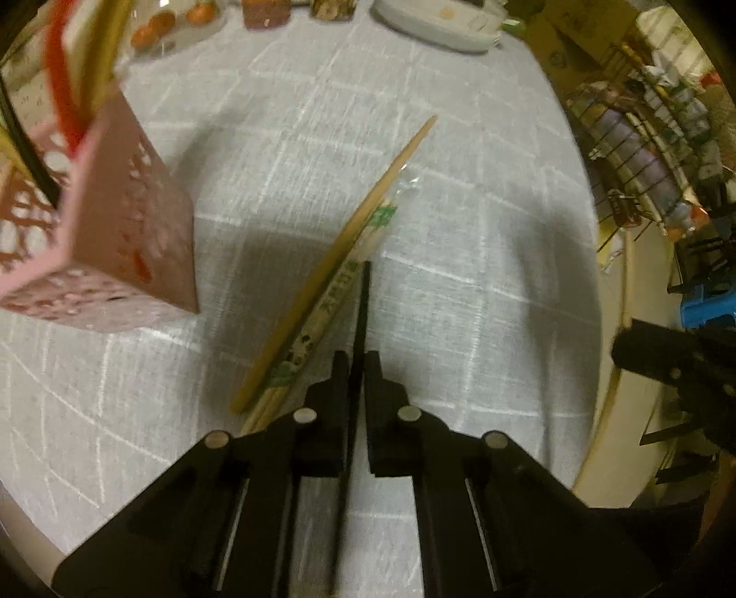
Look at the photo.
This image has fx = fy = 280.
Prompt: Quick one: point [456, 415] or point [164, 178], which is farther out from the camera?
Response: point [456, 415]

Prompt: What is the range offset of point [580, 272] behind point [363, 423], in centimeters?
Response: 5.0

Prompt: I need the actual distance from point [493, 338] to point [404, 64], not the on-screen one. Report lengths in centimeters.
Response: 25.8

